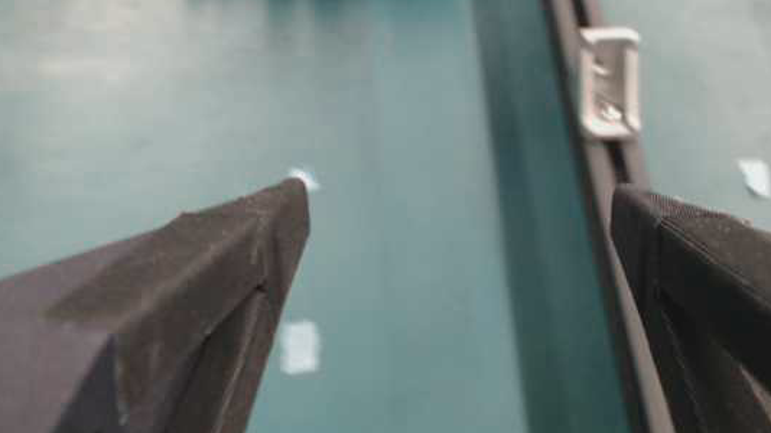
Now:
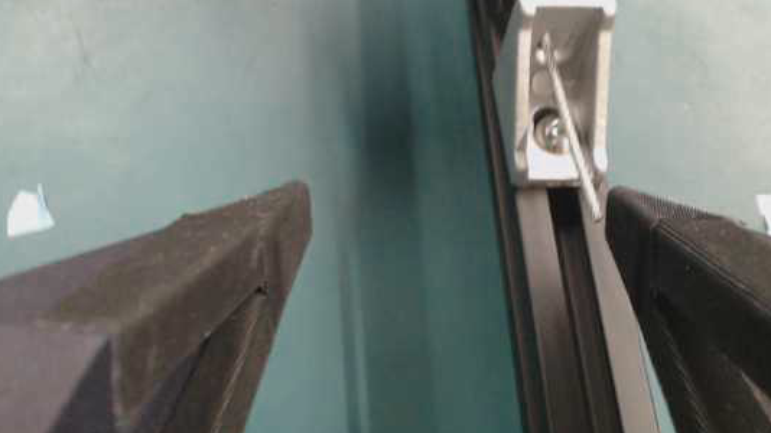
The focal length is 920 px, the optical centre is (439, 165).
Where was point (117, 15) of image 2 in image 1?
[337, 69]
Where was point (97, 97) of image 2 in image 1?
[331, 114]
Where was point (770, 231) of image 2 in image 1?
[750, 183]
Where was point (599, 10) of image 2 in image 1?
[628, 39]
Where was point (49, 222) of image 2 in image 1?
[314, 180]
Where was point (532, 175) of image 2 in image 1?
[594, 131]
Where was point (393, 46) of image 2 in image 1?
[505, 83]
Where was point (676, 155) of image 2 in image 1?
[688, 141]
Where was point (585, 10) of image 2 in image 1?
[620, 40]
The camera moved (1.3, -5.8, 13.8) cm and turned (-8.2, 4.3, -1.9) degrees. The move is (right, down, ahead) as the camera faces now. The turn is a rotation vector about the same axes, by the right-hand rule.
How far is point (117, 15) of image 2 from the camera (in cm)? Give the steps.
Same point in image 1: (337, 69)
Lens distortion: small
With the camera's turn undone = (337, 69) rotated by (8.2, -4.3, 1.9) degrees = (268, -74)
Disparity in x = 268 - 117 = 151 px
Pixels from centre = 268 - 439 = -171 px
Depth = (focal length · move right - pixels from centre · move ahead) / disparity = (920 · 1.3 - (-171) · 13.8) / 151 = (1196 - (-2359.8)) / 151 = 3555.8 / 151 = 23.5 cm
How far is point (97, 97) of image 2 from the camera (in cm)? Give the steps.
Same point in image 1: (331, 114)
Lens distortion: small
With the camera's turn undone = (331, 114) rotated by (8.2, -4.3, 1.9) degrees = (261, -26)
Disparity in x = 261 - 97 = 164 px
Pixels from centre = 261 - 439 = -178 px
Depth = (focal length · move right - pixels from centre · move ahead) / disparity = (920 · 1.3 - (-178) · 13.8) / 164 = (1196 - (-2456.4)) / 164 = 3652.4 / 164 = 22.3 cm
